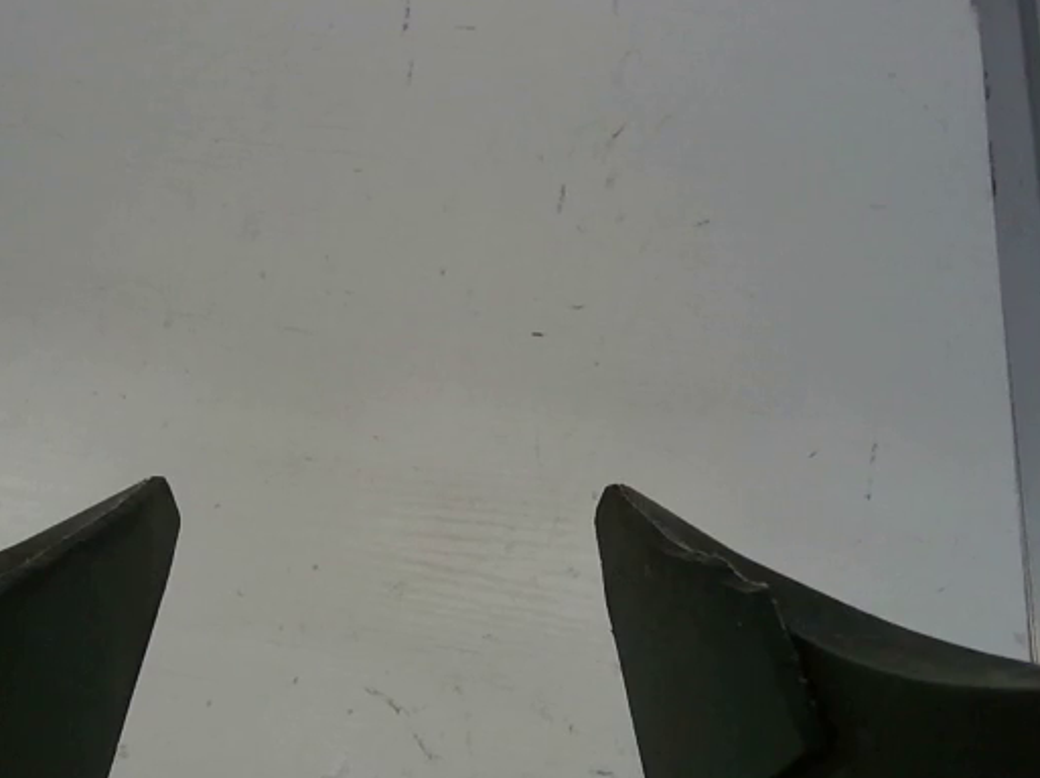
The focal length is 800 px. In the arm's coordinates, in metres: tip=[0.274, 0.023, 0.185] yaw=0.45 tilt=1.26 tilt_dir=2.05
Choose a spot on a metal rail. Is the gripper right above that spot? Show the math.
Metal rail: pixel (1026, 221)
Going straight down, the gripper lands at: (442, 615)
Gap right in the picture ≈ 0.256 m
Gap up in the picture ≈ 0.166 m
Picture right, in the arm's axes = (cos(yaw), sin(yaw)) = (cos(0.45), sin(0.45)) = (0.900, 0.435)
Picture up, in the arm's axes = (-sin(yaw), cos(yaw)) = (-0.435, 0.900)
Move = gap right · picture right + gap up · picture up = 0.256 · (0.900, 0.435) + 0.166 · (-0.435, 0.900) = (0.158, 0.261) m
Goal = tip + move = (0.274, 0.023) + (0.158, 0.261) = (0.432, 0.284) m
Distance to move = √(0.158² + 0.261²) = 0.305 m
Lined up (within 0.02 m)? 0.305 ≥ 0.02, so no
